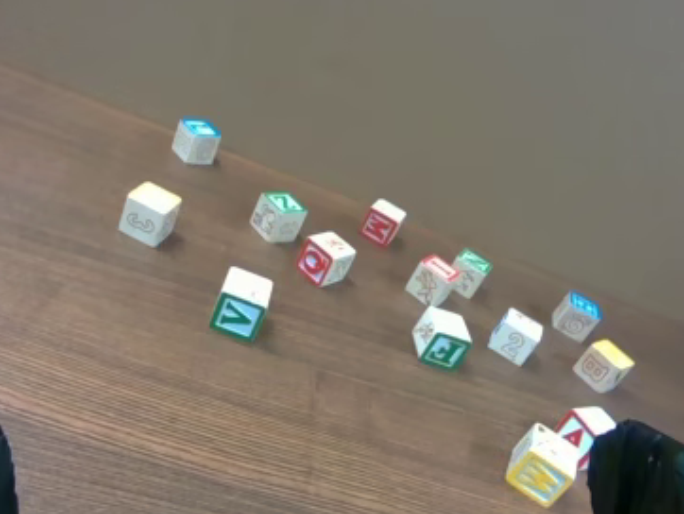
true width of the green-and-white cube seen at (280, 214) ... 1.7 inches
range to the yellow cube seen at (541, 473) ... 14.2 inches
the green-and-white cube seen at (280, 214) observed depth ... 19.5 inches
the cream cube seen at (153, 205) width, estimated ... 1.4 inches
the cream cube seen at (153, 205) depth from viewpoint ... 16.6 inches
